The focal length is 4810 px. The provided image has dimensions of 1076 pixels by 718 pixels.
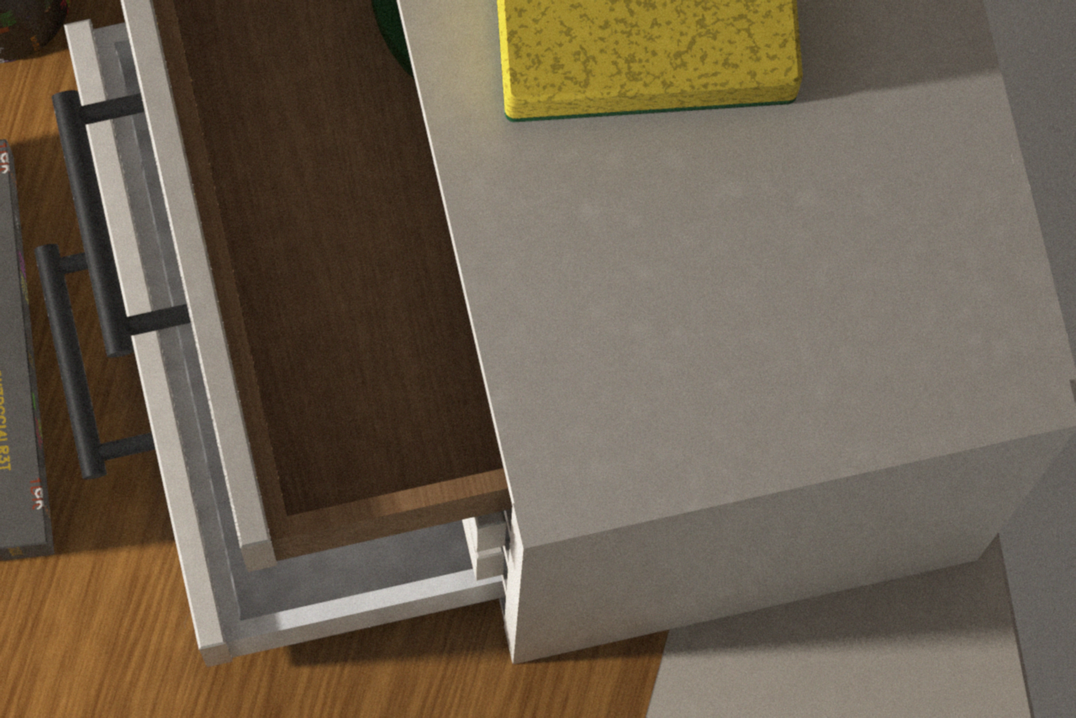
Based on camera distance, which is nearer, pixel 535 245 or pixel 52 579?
pixel 535 245

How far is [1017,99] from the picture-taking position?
9.583 feet

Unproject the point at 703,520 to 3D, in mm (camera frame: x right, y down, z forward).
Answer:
(64, 63, 1865)

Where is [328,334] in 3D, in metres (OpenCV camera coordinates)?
(-0.084, -0.010, 1.930)

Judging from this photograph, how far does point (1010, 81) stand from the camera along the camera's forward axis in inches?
115.07

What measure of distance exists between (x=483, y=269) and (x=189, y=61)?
179 mm

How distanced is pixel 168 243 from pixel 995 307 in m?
0.500

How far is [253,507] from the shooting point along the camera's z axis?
72.83 inches

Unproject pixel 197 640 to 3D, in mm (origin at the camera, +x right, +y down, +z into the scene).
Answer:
(-149, 123, 2110)

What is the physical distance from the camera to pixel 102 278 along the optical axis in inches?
74.56

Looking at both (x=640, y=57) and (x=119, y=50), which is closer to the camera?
(x=640, y=57)

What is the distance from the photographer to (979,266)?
185.1cm

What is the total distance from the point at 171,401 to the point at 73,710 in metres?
0.162

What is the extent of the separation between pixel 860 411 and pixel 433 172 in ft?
0.711

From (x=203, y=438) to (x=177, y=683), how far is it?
11.2 cm

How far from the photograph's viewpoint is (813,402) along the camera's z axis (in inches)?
72.46

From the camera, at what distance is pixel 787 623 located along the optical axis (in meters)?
2.203

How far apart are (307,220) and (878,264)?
0.241 metres

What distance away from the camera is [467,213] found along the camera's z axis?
6.074 ft

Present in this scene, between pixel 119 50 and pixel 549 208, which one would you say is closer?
pixel 549 208

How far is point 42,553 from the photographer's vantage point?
2195 millimetres
